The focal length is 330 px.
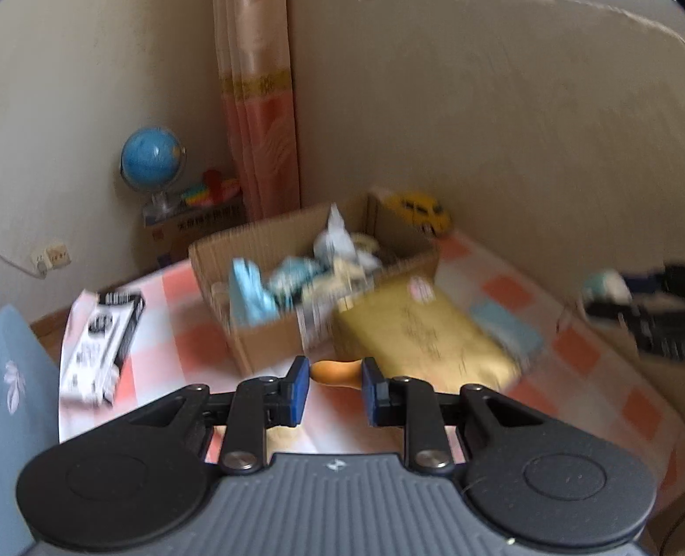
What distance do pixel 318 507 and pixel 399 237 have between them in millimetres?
352

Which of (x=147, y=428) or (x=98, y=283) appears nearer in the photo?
(x=147, y=428)

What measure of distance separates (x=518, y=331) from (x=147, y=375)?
0.368 m

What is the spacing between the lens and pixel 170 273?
0.395m

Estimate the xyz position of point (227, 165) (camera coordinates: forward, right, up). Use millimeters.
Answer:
(1135, -431, 430)

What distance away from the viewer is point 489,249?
0.438m

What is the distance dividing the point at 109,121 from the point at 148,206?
0.347m

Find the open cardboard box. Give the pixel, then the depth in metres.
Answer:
[270, 339], 0.258 metres

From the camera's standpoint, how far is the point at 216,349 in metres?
0.307

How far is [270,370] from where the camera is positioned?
284 mm

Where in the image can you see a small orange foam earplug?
(338, 372)

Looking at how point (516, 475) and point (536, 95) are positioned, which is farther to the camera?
point (536, 95)

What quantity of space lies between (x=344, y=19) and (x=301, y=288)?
0.539 meters

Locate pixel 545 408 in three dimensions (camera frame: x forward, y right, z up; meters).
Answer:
(0.243, 0.189, -0.119)

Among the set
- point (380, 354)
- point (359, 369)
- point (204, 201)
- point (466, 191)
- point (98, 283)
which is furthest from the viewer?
point (98, 283)

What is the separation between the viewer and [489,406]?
0.085 m

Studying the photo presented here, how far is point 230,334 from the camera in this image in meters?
0.232

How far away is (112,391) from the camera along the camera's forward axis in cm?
25.1

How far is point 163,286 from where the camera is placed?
37.8 cm
